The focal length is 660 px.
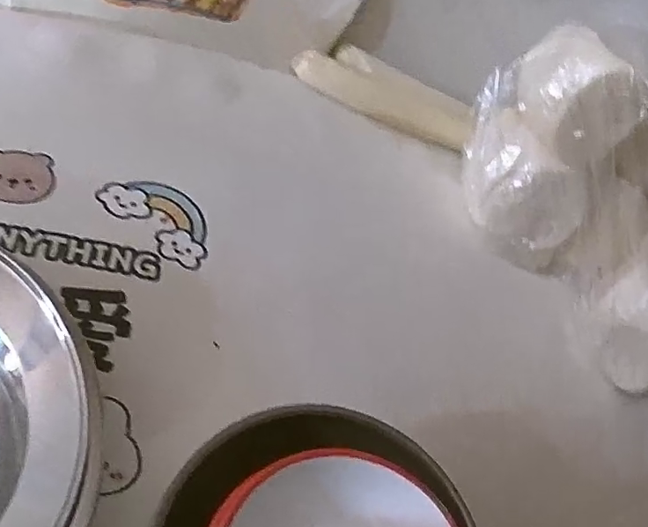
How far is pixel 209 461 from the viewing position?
7.71 inches

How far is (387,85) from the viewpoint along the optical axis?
0.414 m

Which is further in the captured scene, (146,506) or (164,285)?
(164,285)

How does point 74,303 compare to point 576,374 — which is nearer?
point 74,303

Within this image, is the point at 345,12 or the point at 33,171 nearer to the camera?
the point at 33,171

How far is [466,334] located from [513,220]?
7.8 centimetres

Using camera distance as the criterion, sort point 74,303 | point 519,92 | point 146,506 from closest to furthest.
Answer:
1. point 146,506
2. point 74,303
3. point 519,92

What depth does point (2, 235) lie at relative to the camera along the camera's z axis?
0.869 ft

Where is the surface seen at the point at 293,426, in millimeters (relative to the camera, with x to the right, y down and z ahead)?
(-10, 54, 215)

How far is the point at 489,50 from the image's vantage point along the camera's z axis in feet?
1.364

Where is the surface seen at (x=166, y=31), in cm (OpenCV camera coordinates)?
(-8.9, -14.6, 38.2)

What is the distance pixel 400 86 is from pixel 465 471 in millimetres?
242

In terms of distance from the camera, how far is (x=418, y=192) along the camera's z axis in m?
0.400

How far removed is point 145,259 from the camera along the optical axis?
290 millimetres

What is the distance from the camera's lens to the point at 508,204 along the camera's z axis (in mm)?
374

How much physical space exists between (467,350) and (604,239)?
116 millimetres

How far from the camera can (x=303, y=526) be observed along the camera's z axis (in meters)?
0.203

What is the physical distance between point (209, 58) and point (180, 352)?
202 mm

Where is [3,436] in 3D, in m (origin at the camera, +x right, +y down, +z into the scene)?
(-0.112, 0.058, 0.206)

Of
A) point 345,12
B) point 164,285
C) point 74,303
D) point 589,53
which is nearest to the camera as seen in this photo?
point 74,303

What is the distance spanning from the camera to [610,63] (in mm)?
316

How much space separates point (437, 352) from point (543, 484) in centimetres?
9.1

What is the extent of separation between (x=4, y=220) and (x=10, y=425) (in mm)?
104
